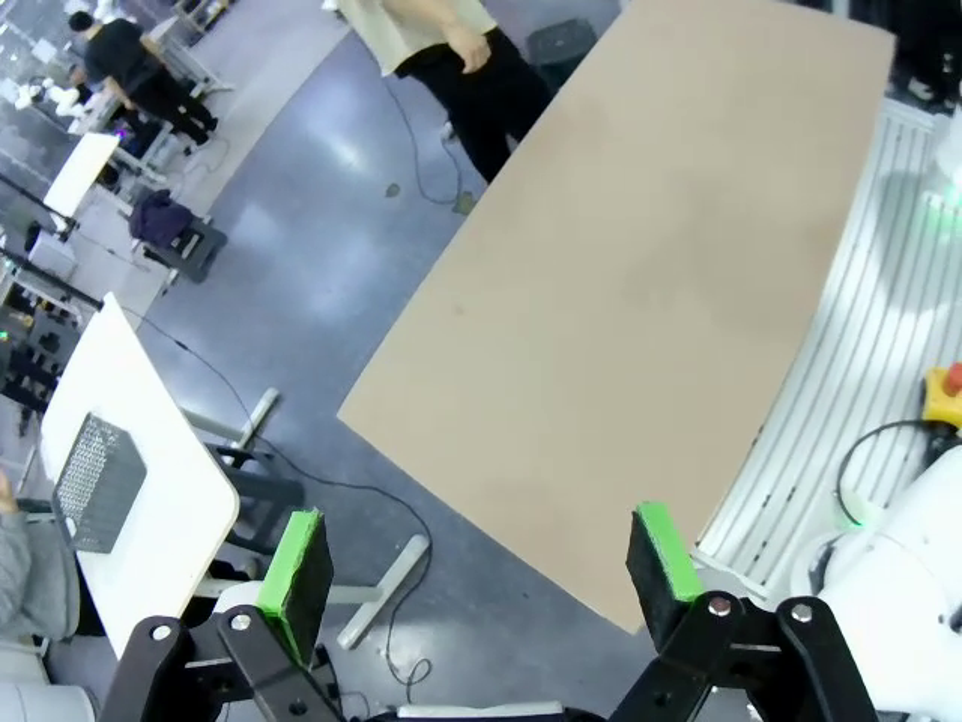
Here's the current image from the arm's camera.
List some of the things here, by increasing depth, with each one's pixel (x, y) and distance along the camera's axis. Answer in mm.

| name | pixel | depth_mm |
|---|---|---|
| white desk | [185, 509] | 1020 |
| gray perforated panel | [104, 473] | 1033 |
| black chair | [555, 51] | 1725 |
| black chair | [272, 492] | 1887 |
| white desk | [81, 170] | 2399 |
| dark purple jacket | [157, 220] | 2573 |
| black chair | [194, 250] | 2864 |

